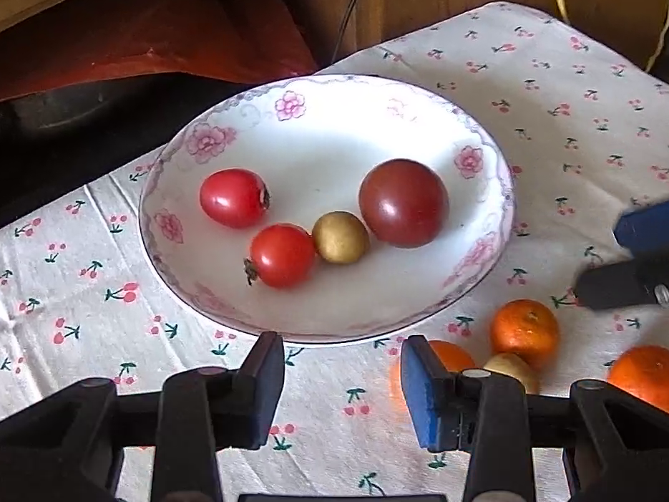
To carry something from the tomato at column 236, row 198 over to the small tan round fruit at column 339, row 233, which direction in the camera image does the arm travel, left or right?
[A] left
[B] right
[B]

Claim one: the small tan round fruit at column 339, row 233 sits left of the tomato at column 236, row 198. Claim two: the small tan round fruit at column 339, row 233 sits right of the tomato at column 236, row 198. Which claim is false, the first claim or the second claim?
[A] the second claim
[B] the first claim
[B]

